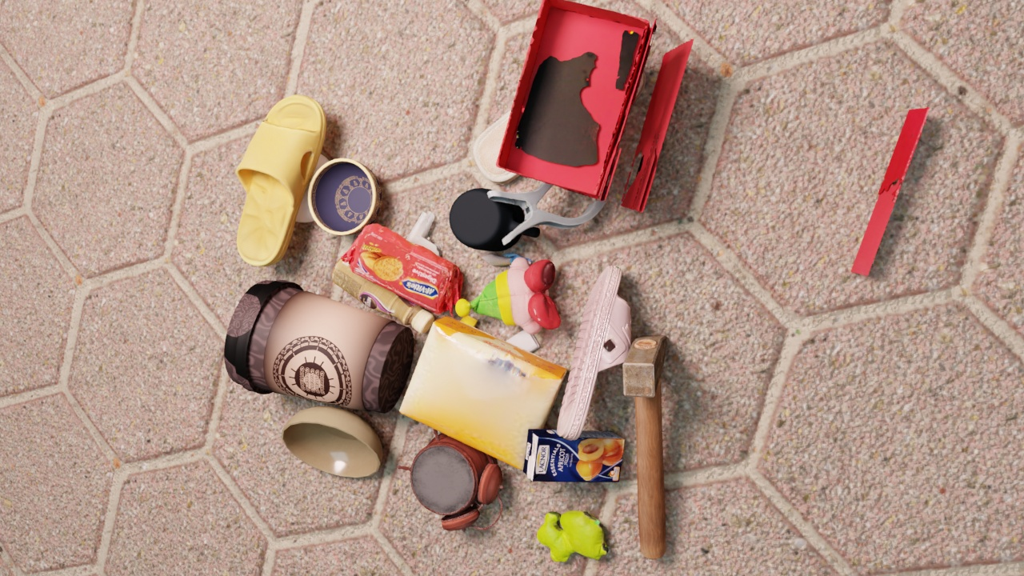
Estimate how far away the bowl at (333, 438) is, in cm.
109.7
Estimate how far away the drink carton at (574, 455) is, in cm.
98.2
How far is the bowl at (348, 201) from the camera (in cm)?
110.3
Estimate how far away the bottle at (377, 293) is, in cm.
109.1
